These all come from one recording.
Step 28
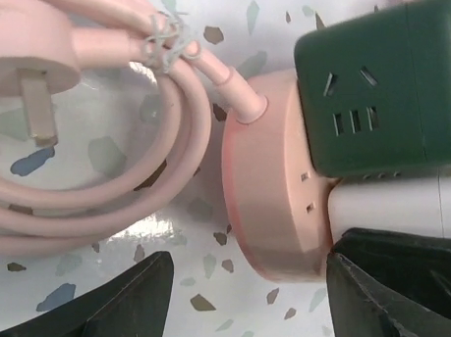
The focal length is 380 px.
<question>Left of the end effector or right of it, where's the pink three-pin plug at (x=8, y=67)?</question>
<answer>left</answer>
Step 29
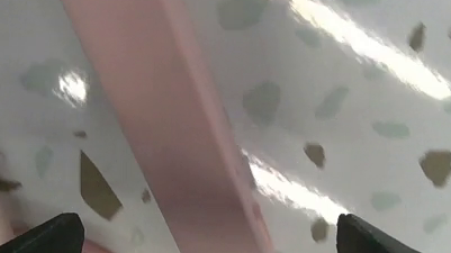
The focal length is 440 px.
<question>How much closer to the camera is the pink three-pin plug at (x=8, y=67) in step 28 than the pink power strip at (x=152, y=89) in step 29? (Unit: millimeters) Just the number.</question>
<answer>30</answer>
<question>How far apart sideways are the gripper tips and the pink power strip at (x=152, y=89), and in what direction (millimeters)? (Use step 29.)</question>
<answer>left: 14</answer>
